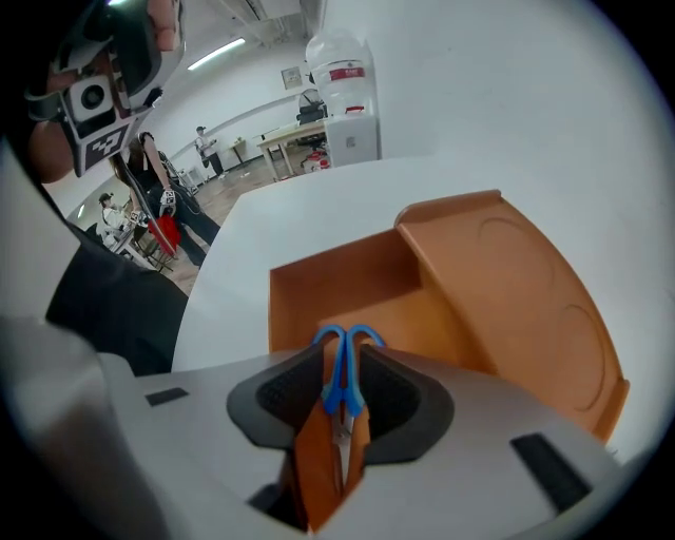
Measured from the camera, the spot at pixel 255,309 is 18 cm away.
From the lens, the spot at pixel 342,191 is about 30 cm away.
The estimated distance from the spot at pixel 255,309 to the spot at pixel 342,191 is 26 cm.
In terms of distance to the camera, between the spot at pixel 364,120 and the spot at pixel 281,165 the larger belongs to the spot at pixel 281,165.
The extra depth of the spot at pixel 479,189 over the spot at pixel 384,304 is 10 cm.
